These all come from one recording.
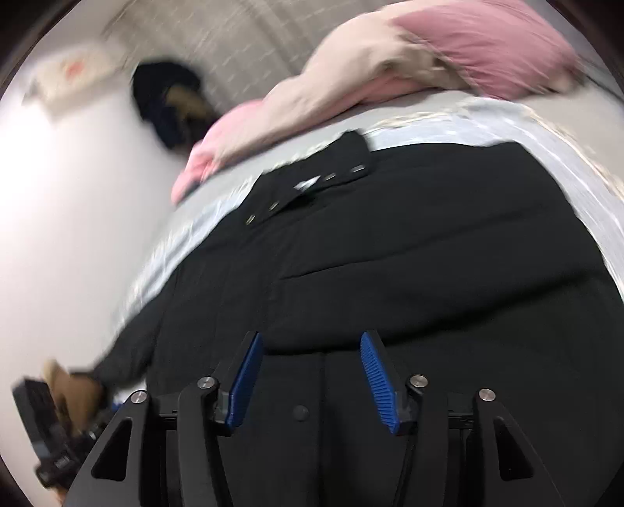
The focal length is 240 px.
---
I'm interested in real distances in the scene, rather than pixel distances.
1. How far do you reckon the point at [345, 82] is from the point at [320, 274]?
0.58 m.
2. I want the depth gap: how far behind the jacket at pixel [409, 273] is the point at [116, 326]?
0.32 m.
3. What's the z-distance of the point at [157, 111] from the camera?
1.33 m.
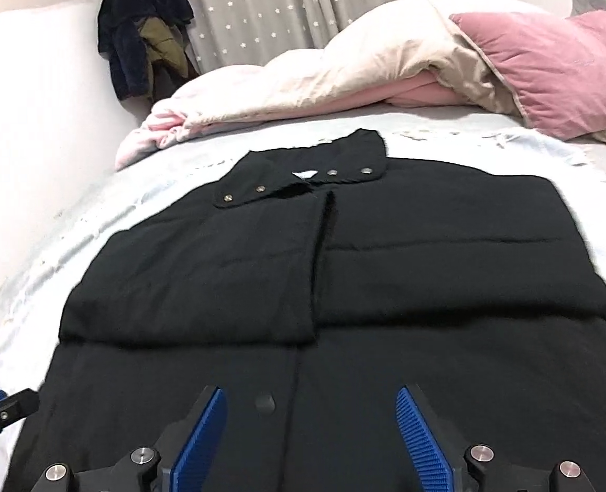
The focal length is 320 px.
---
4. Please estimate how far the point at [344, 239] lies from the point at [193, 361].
0.18 m.
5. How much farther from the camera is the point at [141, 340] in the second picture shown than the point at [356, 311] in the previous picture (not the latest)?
0.07 m.
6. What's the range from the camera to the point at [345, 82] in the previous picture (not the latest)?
0.49 m.
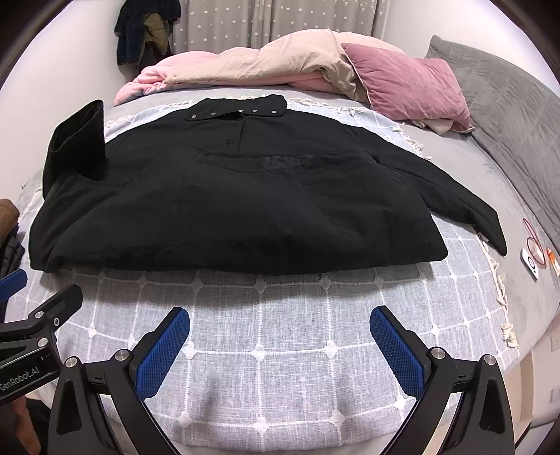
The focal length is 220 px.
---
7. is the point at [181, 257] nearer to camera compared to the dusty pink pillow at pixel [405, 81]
Yes.
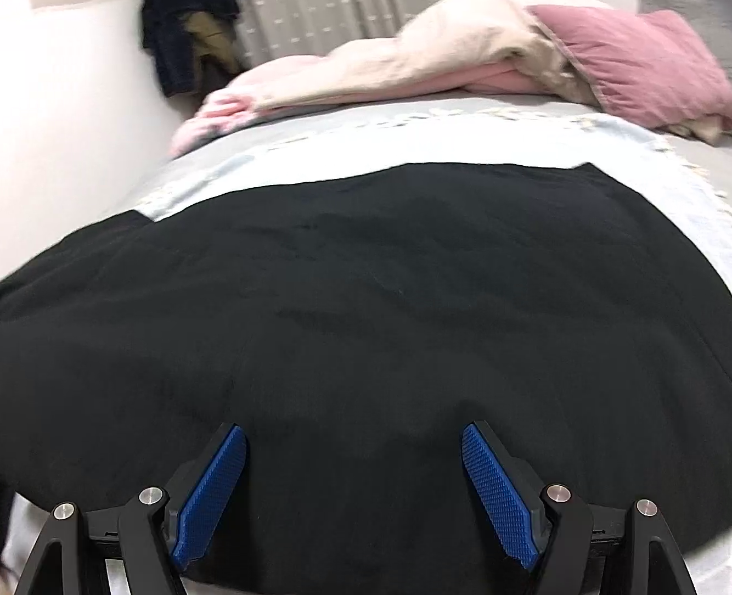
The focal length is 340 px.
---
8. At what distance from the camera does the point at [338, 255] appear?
0.21 m.
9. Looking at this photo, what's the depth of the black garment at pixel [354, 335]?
0.16 m.
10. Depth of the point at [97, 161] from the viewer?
1.13 m.
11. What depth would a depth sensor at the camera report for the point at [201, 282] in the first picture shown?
0.36 m.
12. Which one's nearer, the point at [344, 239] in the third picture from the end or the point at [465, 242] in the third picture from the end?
The point at [465, 242] in the third picture from the end.
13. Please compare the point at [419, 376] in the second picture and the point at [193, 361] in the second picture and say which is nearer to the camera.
The point at [419, 376] in the second picture.
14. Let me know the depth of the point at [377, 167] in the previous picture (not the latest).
0.26 m.
